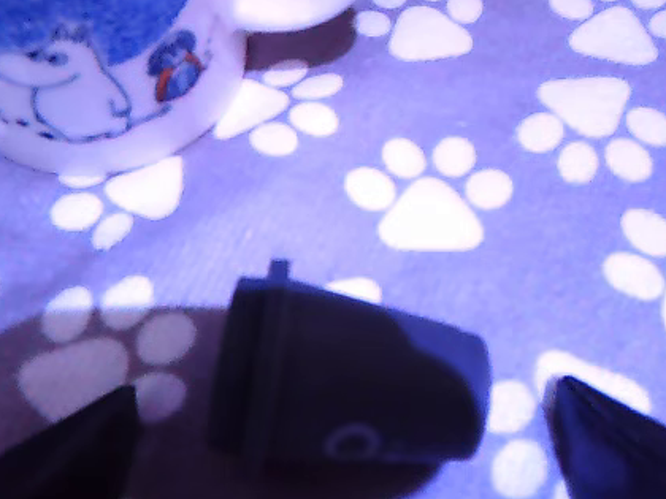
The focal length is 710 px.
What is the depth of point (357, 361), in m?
0.11
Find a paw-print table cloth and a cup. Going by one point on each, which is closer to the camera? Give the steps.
Paw-print table cloth: at (547, 144), depth ≈ 16.1 cm
Cup: at (329, 377), depth ≈ 10.6 cm
Comparison: 10.6 < 16.1
Closer: cup
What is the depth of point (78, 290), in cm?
14.7
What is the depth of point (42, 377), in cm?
13.7
